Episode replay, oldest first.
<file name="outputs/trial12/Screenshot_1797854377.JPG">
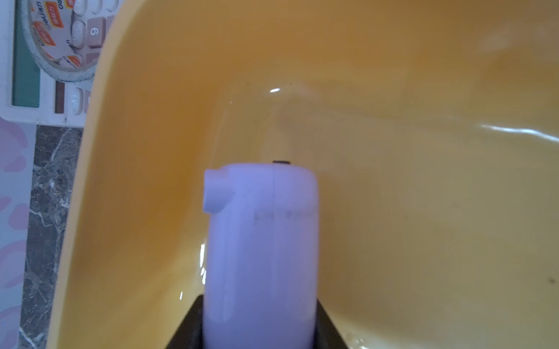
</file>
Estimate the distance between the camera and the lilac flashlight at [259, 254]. 6.6 centimetres
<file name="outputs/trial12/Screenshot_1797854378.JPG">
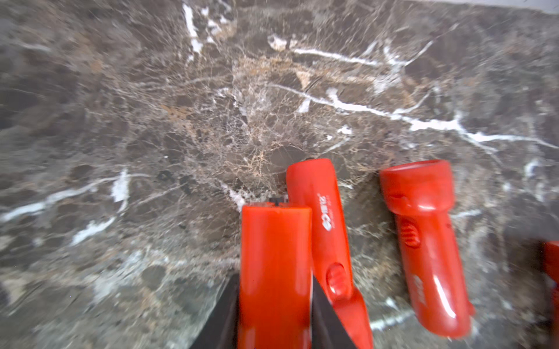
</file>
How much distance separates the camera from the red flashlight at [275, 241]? 7.2 centimetres
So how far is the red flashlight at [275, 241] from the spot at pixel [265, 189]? 8.8 centimetres
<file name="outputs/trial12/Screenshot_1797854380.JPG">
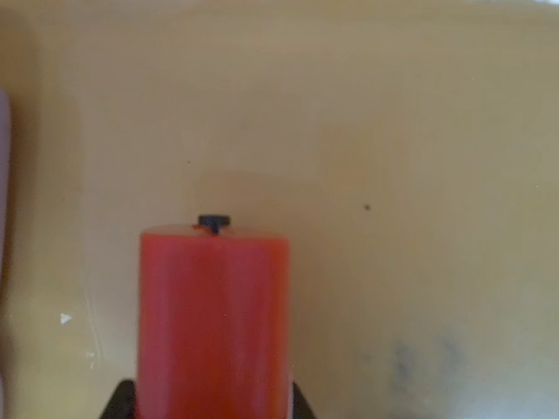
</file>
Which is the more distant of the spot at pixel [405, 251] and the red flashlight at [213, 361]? the spot at pixel [405, 251]
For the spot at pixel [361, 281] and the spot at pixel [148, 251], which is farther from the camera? the spot at pixel [361, 281]
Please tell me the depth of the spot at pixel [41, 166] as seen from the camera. 12.3 centimetres
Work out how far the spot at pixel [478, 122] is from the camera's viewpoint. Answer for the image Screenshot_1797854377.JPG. 10.3 centimetres
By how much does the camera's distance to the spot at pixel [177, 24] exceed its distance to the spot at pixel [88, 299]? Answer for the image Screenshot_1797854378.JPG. 2.5 centimetres
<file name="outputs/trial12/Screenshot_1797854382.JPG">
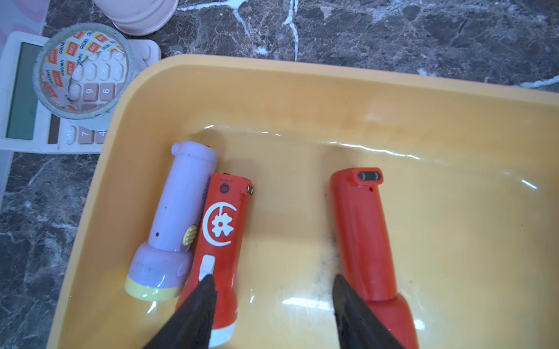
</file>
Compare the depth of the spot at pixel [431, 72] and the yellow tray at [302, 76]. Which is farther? the spot at pixel [431, 72]
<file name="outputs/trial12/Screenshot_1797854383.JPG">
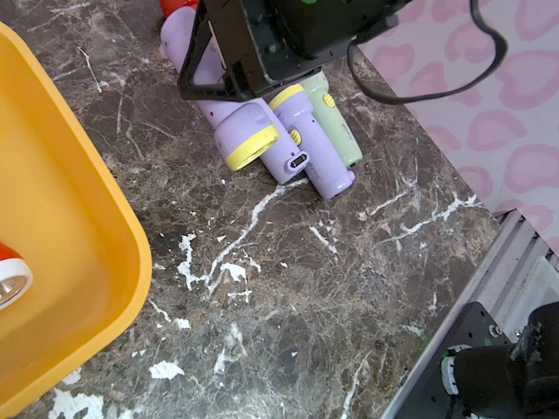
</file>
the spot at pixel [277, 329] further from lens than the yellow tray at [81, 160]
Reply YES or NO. YES
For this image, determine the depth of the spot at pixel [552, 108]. 55.8 centimetres
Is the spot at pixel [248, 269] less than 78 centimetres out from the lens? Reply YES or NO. YES
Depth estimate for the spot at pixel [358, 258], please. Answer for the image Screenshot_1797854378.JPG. 16.7 centimetres
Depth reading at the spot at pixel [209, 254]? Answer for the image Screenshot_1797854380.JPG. 7.3 centimetres
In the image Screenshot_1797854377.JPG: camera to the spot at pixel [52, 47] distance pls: 14.1 centimetres
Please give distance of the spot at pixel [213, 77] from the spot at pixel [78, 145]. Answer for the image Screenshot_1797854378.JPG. 10.7 centimetres
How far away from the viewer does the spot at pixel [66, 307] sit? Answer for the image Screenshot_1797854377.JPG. 8.9 centimetres
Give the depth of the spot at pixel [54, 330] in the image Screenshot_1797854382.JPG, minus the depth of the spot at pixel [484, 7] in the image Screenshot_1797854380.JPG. 2.4 centimetres
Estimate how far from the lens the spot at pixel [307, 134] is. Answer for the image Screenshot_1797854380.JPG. 10.9 centimetres
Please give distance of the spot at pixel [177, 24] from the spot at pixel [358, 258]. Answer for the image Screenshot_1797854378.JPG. 23.5 centimetres
